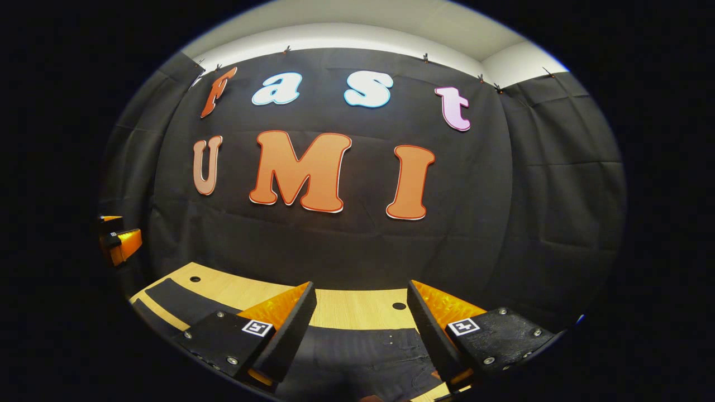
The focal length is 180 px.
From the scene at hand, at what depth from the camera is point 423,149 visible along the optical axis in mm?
621

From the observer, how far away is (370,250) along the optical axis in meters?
0.641

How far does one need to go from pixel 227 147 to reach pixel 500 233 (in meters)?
1.325

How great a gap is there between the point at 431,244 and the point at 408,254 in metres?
0.109

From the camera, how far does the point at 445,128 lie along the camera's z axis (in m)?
0.629

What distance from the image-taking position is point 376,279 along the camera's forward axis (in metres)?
0.665

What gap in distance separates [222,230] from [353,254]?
545mm

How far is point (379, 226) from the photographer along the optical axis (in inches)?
24.90

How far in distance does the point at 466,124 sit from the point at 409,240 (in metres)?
0.643

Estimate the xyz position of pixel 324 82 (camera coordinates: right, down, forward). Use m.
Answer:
(-0.142, -0.571, 0.563)

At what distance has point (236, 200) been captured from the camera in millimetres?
562

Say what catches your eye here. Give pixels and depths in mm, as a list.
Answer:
- wooden table [346,310]: 515 mm

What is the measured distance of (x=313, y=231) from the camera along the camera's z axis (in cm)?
60.2

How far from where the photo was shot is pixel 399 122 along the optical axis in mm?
603

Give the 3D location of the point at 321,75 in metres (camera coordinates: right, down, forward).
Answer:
(-0.162, -0.628, 0.559)
